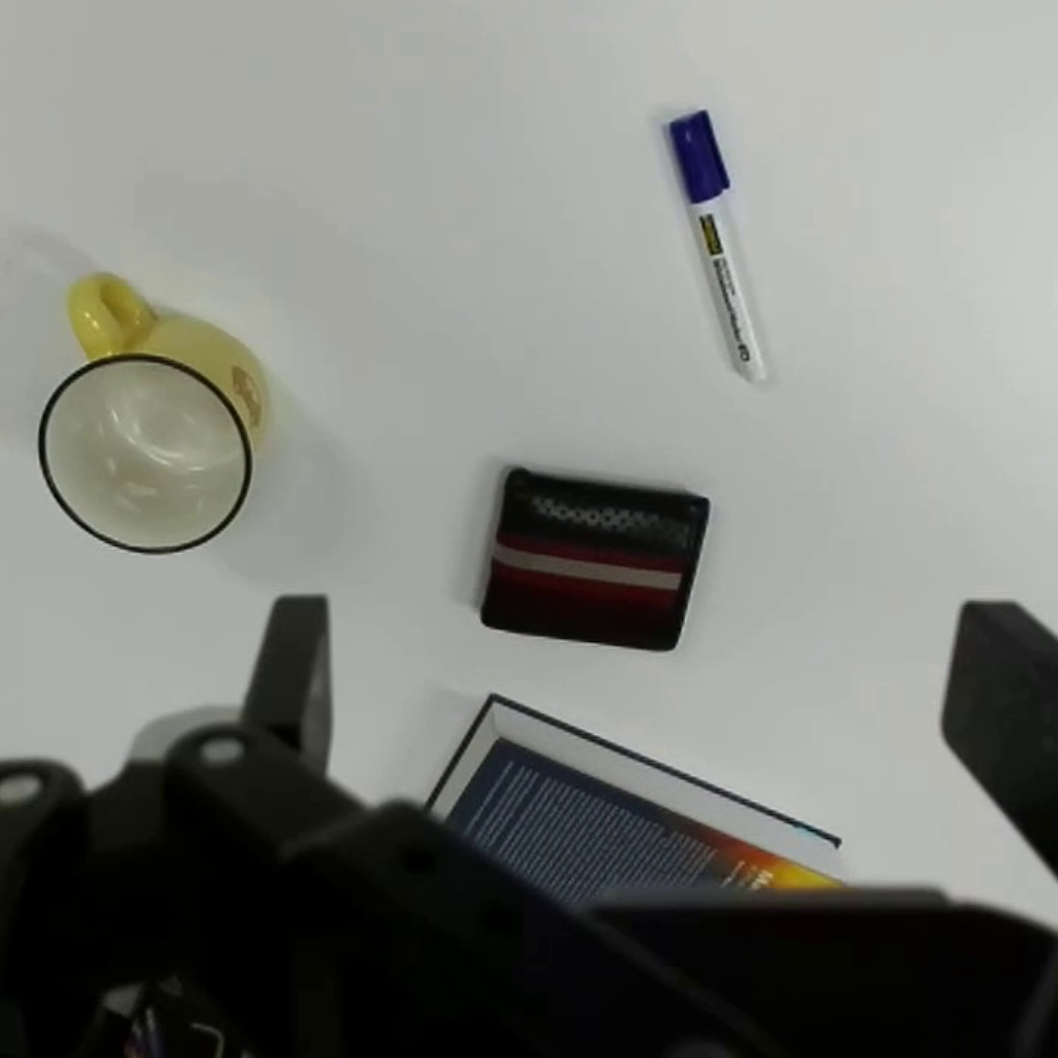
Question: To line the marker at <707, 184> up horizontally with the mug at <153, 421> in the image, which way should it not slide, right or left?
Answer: right

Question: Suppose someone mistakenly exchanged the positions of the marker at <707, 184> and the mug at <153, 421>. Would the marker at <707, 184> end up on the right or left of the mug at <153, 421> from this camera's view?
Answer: left

